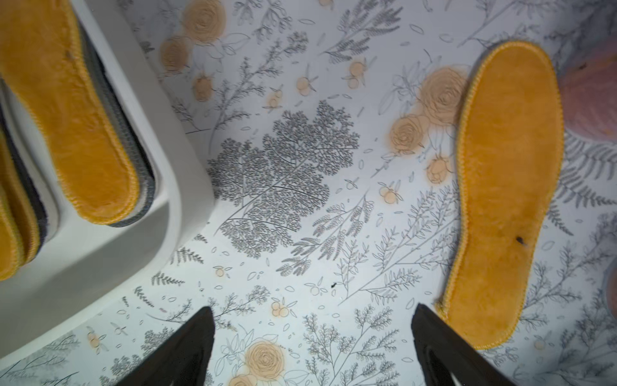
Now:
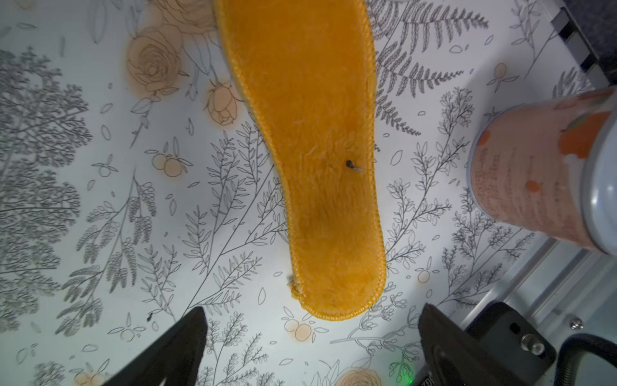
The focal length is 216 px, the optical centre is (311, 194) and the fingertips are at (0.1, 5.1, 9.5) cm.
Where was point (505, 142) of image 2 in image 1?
out of view
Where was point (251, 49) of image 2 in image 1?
[477, 147]
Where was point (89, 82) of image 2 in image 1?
[365, 134]
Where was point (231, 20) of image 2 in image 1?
[470, 127]
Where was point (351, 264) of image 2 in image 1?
[491, 309]
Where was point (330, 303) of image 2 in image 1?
[464, 330]
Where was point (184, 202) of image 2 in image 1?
[388, 221]
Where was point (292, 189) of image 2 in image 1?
[471, 242]
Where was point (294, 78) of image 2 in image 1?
[498, 172]
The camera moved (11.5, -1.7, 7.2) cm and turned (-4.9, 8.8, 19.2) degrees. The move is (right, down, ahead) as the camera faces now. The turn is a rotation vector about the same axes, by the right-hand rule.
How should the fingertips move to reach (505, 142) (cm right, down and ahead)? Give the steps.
Match in image 1: out of view, so can't triangulate
Depth ≈ 12.0 cm
Right of the camera ≈ 10.8 cm
Down from the camera ≈ -2.7 cm
From the fingertips = (right, down, depth) - fingertips = (10.8, -2.7, 12.0) - (0.1, 5.1, 9.5) = (10.7, -7.8, 2.5) cm
Would the fingertips close on that exact spot? no
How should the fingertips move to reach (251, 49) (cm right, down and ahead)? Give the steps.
Match in image 1: (477, 147)
Lens distortion: small
Without the rotation = (477, 147) rotated by (4.9, -8.8, -19.2) degrees = (409, 89)
Disparity in x = 409 - 251 = 158 px
Pixels from centre = 409 - 311 = 98 px
Depth = (focal length * move right - pixels from centre * move ahead) / disparity = (216 * 11.5 - 98 * 7.2) / 158 = (2484 - 705.6) / 158 = 1778.4 / 158 = 11.3 cm
Right of the camera ≈ -3.1 cm
Down from the camera ≈ -7.1 cm
From the fingertips = (right, down, depth) - fingertips = (-3.1, -7.1, 11.3) - (0.1, 5.1, 9.5) = (-3.2, -12.2, 1.8) cm
Would the fingertips close on that exact spot? no
